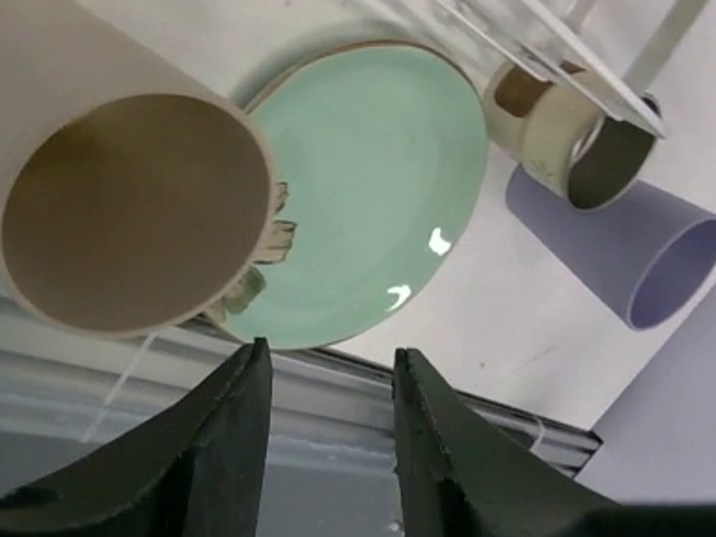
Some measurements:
Of pixel (282, 390) and pixel (472, 370), the one farther from the camera is pixel (472, 370).
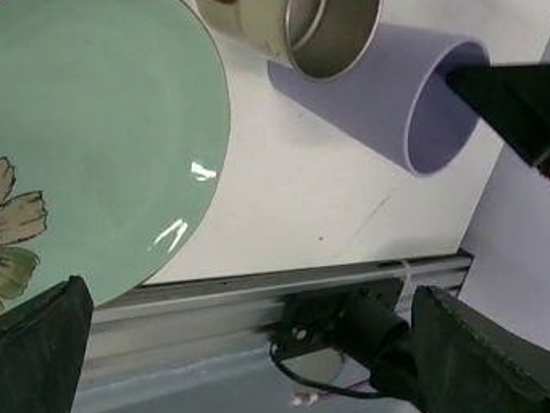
Of pixel (97, 278) and pixel (494, 36), the one farther from the camera is pixel (494, 36).
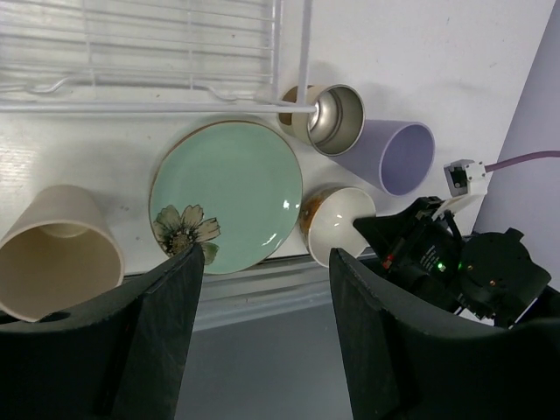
Of pixel (234, 99) and pixel (185, 310), the one farther from the camera is pixel (234, 99).
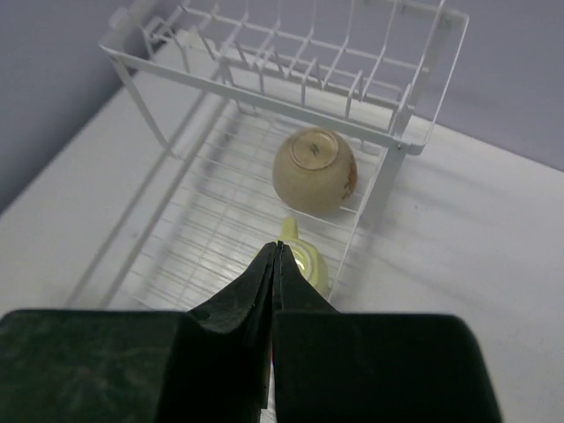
Of pixel (391, 238) and pixel (122, 111), the one farther from the camera is pixel (122, 111).
